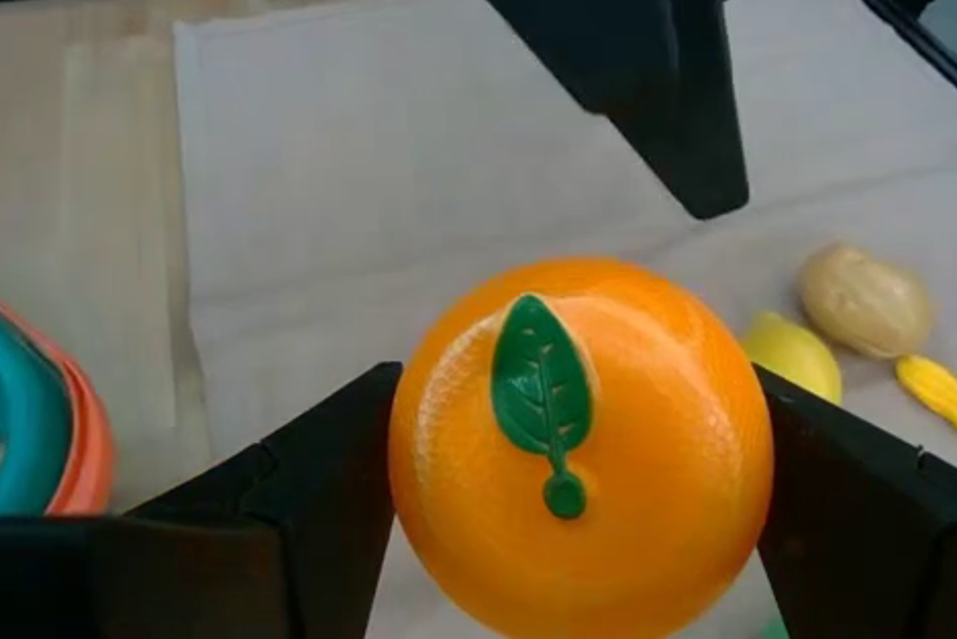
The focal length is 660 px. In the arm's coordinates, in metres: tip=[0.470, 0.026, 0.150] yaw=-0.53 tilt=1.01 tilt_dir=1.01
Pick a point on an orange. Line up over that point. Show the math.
Orange: pixel (580, 444)
Going straight down, the gripper lands at: (571, 393)
Error right in the image ≈ -0.004 m
Error up in the image ≈ -0.022 m
Image right, in the arm's axes = (cos(yaw), sin(yaw)) = (cos(-0.53), sin(-0.53)) = (0.863, -0.506)
Image up, in the arm's axes = (-sin(yaw), cos(yaw)) = (0.506, 0.863)
Move = error right × image right + error up × image up = -0.004 × (0.863, -0.506) + (-0.022) × (0.506, 0.863) = (-0.015, -0.017) m
New position = tip + move = (0.470, 0.026) + (-0.015, -0.017) = (0.455, 0.009) m
Distance to move = √((-0.015)² + (-0.017)²) = 0.023 m
Lined up to begin with (within 0.02 m)? 0.023 ≥ 0.02, so no
